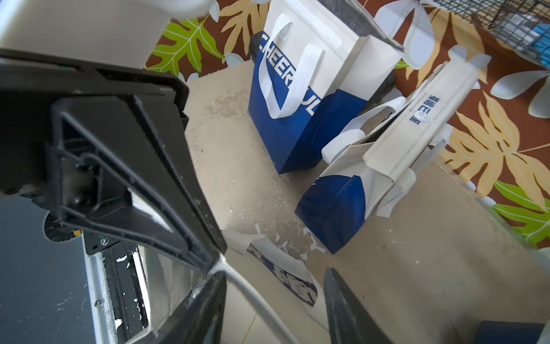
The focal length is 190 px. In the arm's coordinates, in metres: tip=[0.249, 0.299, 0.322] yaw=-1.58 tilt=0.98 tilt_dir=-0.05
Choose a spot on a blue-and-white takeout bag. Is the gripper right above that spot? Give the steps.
Blue-and-white takeout bag: at (321, 67)
Going straight down, the gripper lands at: (265, 287)
Gap right in the picture ≈ 0.069 m
Gap up in the picture ≈ 0.254 m
Picture right, in the arm's axes = (cos(yaw), sin(yaw)) = (cos(-1.58), sin(-1.58)) = (-0.009, -1.000)
Picture up, in the arm's axes = (-sin(yaw), cos(yaw)) = (1.000, -0.009)
Move = gap right × picture right + gap up × picture up = 0.069 × (-0.009, -1.000) + 0.254 × (1.000, -0.009) = (0.253, -0.071) m
Target = tip + move = (0.249, 0.299) + (0.253, -0.071) = (0.502, 0.228) m
Length of the move = √(0.253² + (-0.071)²) = 0.263 m
Lined up (within 0.02 m)? 0.263 ≥ 0.02, so no
